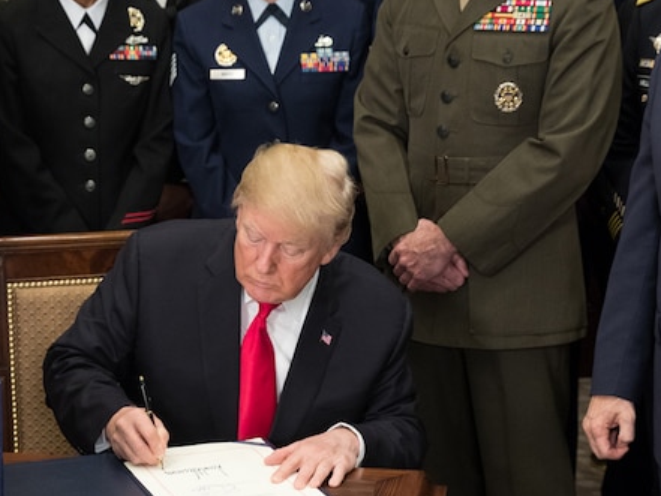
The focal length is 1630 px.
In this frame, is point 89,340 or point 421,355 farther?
point 421,355

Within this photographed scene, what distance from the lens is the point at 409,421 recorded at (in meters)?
2.65

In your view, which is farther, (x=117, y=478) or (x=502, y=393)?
(x=502, y=393)

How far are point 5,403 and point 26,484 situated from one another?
70cm

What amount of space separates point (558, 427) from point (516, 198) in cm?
50

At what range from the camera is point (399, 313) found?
8.98 feet

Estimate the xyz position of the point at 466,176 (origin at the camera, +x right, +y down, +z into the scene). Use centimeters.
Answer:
(28, -15, 341)

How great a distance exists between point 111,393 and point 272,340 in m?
0.29

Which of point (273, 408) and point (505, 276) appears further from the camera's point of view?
point (505, 276)

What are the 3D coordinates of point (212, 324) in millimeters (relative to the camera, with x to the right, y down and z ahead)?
(-195, 125, 2675)

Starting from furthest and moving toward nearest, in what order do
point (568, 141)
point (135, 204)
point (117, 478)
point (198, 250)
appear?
point (135, 204) → point (568, 141) → point (198, 250) → point (117, 478)

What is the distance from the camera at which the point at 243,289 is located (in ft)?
8.85

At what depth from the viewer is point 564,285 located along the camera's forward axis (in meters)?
3.41

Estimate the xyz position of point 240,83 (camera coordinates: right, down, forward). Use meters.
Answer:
(-0.21, -0.39, 3.86)

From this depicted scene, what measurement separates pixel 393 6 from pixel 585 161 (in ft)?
1.87

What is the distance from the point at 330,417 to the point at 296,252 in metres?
0.28

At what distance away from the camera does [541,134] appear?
335 centimetres

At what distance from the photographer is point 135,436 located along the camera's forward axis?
2.40 metres

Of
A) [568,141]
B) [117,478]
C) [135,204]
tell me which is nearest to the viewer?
[117,478]

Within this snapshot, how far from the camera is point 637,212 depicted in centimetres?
280

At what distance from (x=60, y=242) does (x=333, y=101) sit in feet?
3.71

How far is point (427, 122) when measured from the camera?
346 cm

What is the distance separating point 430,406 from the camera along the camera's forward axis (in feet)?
11.6
